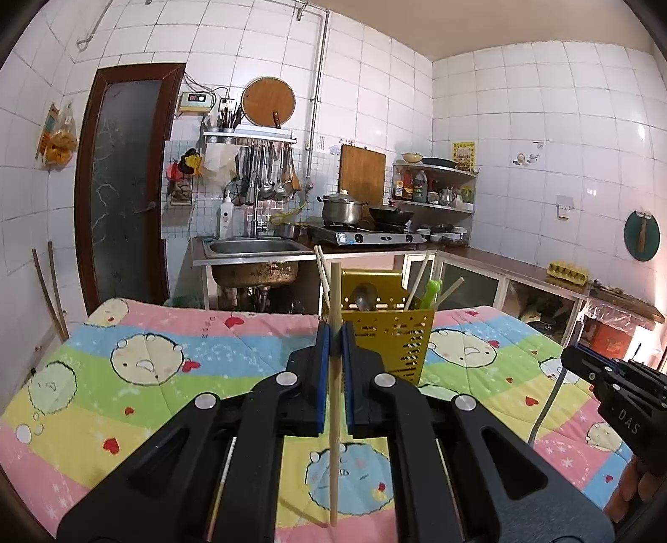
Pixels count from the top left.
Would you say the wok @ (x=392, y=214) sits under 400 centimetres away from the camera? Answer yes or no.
yes
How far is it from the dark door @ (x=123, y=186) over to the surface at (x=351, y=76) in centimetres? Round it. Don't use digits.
one hundred eighty centimetres
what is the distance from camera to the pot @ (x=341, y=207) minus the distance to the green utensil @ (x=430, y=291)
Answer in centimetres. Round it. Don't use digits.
one hundred twelve centimetres
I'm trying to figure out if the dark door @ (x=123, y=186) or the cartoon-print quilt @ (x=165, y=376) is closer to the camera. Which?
the cartoon-print quilt
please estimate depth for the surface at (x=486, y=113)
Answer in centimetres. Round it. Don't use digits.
one hundred sixty-seven centimetres
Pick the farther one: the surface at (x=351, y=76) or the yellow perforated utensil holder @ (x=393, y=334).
the surface at (x=351, y=76)
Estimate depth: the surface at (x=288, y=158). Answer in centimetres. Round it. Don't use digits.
one hundred fifty-four centimetres
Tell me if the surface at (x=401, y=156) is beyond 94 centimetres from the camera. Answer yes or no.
yes
